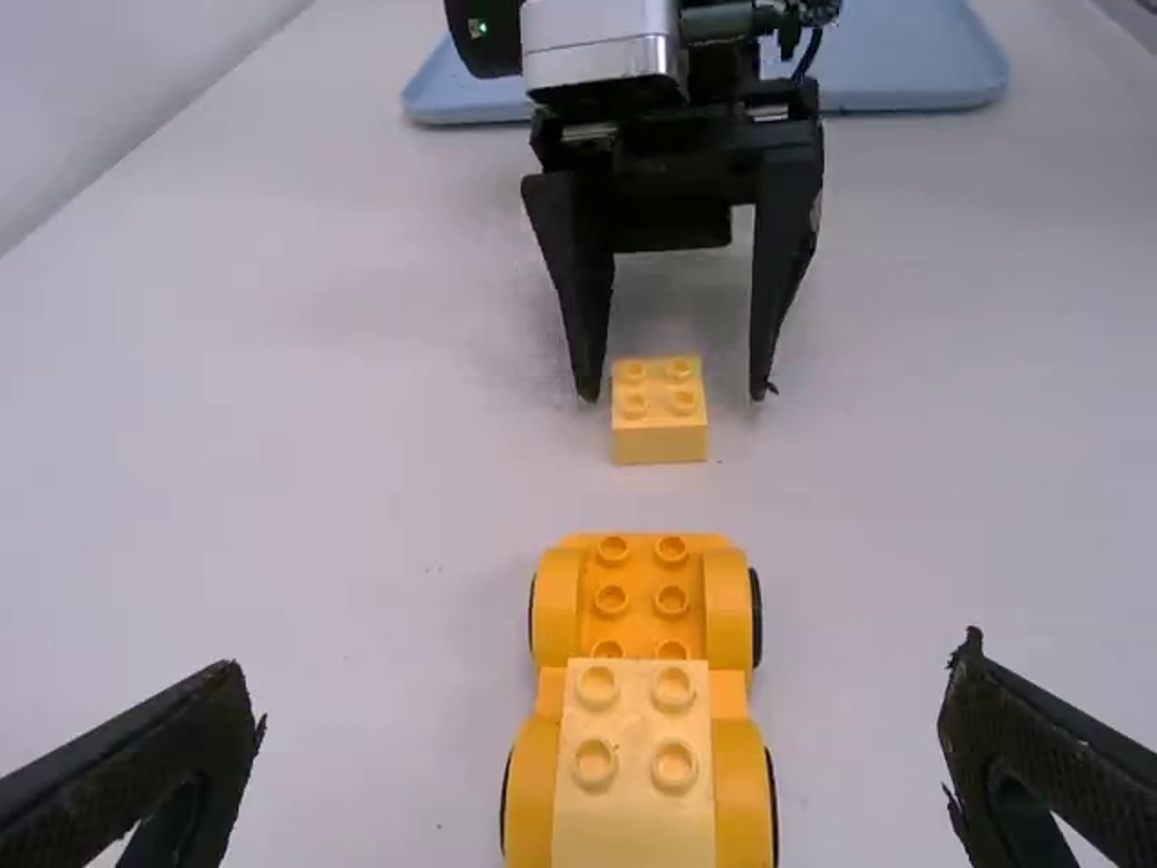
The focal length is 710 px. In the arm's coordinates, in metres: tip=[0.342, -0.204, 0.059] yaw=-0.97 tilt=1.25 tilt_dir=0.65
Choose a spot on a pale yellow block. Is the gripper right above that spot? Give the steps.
Pale yellow block: pixel (631, 760)
Spot straight below the gripper: (643, 834)
Offset right in the picture ≈ -0.001 m
Offset up in the picture ≈ 0.014 m
Picture right, in the arm's axes = (cos(yaw), sin(yaw)) = (cos(-0.97), sin(-0.97)) = (0.565, -0.825)
Picture up, in the arm's axes = (-sin(yaw), cos(yaw)) = (0.825, 0.565)
Move = offset right * picture right + offset up * picture up = -0.001 * (0.565, -0.825) + 0.014 * (0.825, 0.565) = (0.011, 0.009) m
Target = tip + move = (0.342, -0.204) + (0.011, 0.009) = (0.353, -0.195) m
Length of the move = sqrt(0.011^2 + 0.009^2) = 0.014 m
Lined up (within 0.02 m)? 0.014 < 0.02, so yes
